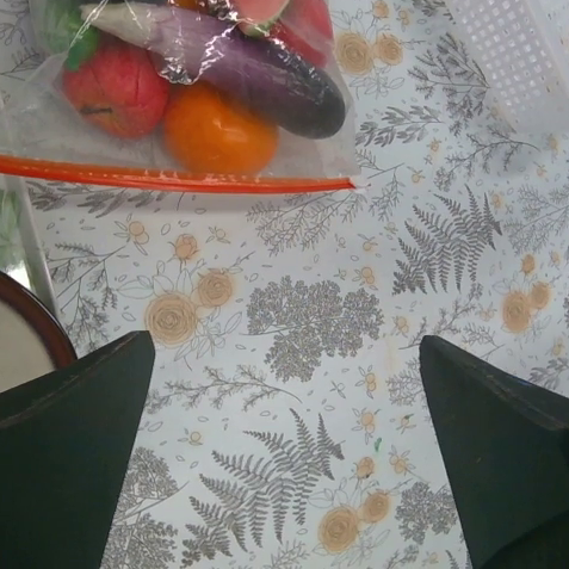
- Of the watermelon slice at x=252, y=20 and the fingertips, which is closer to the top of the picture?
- The watermelon slice at x=252, y=20 is closer to the top edge than the fingertips.
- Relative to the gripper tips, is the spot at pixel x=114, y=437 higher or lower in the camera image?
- In the camera image, the spot at pixel x=114, y=437 appears lower than the gripper tips.
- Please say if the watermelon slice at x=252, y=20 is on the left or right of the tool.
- Left, that's it.
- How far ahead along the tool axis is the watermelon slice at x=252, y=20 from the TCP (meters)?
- Still 0.206 meters.
